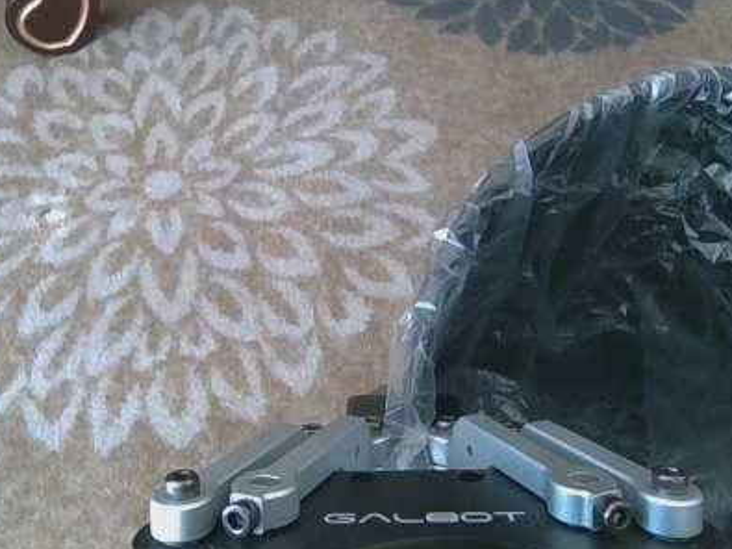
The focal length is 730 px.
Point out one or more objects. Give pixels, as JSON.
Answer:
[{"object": "clear plastic liner", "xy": [417, 362]}]

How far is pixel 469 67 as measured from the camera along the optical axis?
65.0 centimetres

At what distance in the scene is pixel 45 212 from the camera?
0.579 meters

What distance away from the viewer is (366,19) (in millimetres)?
690

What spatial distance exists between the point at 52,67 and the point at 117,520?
43.0 centimetres

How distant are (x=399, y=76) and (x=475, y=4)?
124 mm

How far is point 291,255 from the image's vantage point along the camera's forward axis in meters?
0.550

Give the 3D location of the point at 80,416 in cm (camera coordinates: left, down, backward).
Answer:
(19.0, 9.4, -48.8)

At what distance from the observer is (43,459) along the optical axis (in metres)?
0.474

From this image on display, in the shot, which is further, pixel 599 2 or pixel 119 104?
pixel 599 2

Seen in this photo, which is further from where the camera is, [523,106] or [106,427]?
[523,106]

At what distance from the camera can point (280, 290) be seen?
535 mm

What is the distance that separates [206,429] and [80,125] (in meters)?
0.310

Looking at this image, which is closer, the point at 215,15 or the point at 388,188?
the point at 388,188

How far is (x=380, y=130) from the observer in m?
0.614

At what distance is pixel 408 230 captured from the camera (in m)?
0.559

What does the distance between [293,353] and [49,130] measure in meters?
0.312

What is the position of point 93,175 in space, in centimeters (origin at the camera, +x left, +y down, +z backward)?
(22.5, -8.2, -59.8)
